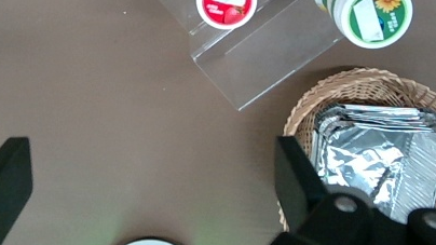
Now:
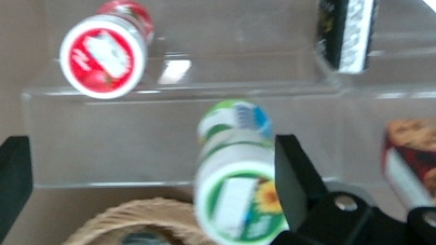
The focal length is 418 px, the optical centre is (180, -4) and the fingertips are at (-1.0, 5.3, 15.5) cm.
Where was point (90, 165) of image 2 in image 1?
[263, 74]
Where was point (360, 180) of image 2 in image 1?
out of view
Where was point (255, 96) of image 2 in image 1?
out of view
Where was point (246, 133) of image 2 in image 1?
out of view
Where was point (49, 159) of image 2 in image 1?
[234, 88]
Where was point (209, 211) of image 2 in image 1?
[356, 32]
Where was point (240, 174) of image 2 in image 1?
out of view
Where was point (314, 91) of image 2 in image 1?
out of view
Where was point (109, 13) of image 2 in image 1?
out of view
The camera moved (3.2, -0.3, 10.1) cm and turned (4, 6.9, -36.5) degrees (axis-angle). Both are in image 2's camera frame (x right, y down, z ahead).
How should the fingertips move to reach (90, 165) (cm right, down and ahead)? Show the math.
In image 1: (263, 74)
Lens distortion: small
Corrected for the turn = (263, 74) rotated by (-4, -6.9, 36.5) degrees = (144, 121)
Shift in x = 144 − 90 = 54 px
Pixels from centre = 144 − 180 = -36 px
Depth = (focal length × move right − pixels from centre × move ahead) / shift = (418 × 3.2 − (-36) × 10.1) / 54 = (1337.6 − (-363.6)) / 54 = 1701.2 / 54 = 31.5 cm
Right of the camera ≈ -6.9 cm
Down from the camera ≈ 12.9 cm
From the fingertips = (right, down, depth) − fingertips = (-6.9, 12.9, 31.5) − (-1.0, 5.3, 15.5) = (-5.9, 7.6, 16.0) cm
Between the fingers? no
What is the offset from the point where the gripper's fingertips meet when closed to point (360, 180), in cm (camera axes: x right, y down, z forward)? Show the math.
In image 1: out of view, so can't triangulate
Estimated depth ≈ 30.5 cm
Right of the camera ≈ 13.3 cm
Down from the camera ≈ 13.7 cm
From the fingertips = (right, down, depth) − fingertips = (13.3, 13.7, 30.5) − (-1.0, 5.3, 15.5) = (14.3, 8.4, 15.0) cm
Between the fingers? no
